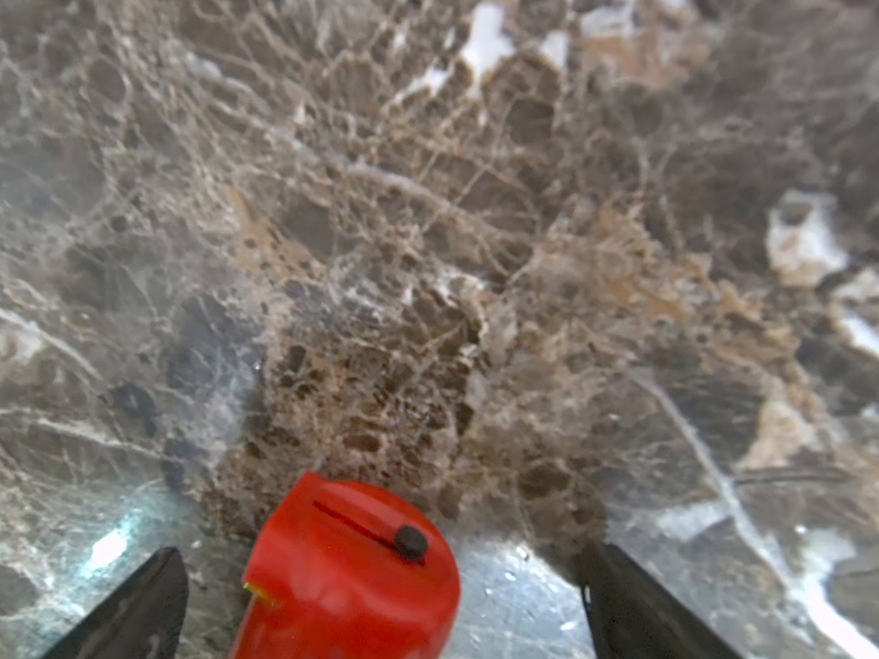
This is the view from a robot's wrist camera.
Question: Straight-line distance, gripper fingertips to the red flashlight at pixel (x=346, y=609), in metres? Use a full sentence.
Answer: Distance from the claw tips to the red flashlight at pixel (x=346, y=609) is estimated at 0.030 m.

